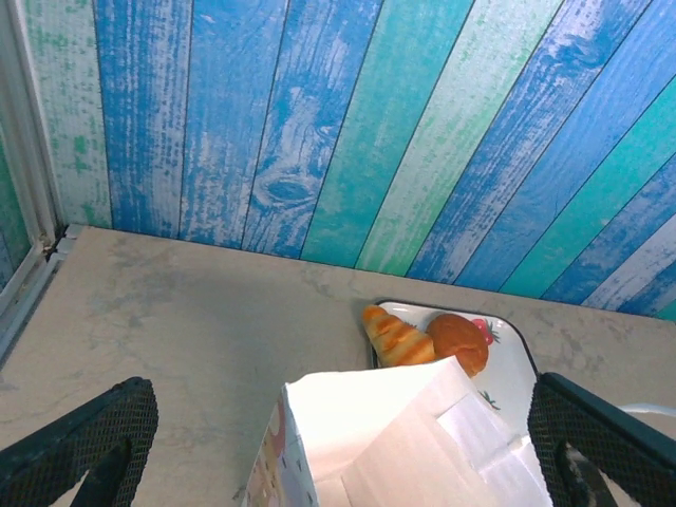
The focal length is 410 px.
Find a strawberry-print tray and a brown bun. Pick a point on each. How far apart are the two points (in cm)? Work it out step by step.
Strawberry-print tray: at (505, 382), depth ≈ 60.1 cm
Brown bun: at (456, 337), depth ≈ 57.2 cm
Gap across the image ≈ 10.9 cm
Depth gap = 60.1 - 57.2 = 2.9 cm
Total distance = √(gap across the image² + depth gap²) = √(10.9² + 2.9²) = 11.3 cm
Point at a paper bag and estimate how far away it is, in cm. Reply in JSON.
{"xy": [407, 435], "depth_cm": 32.0}
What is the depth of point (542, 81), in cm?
50.5
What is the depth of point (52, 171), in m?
0.530
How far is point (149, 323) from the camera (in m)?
0.506
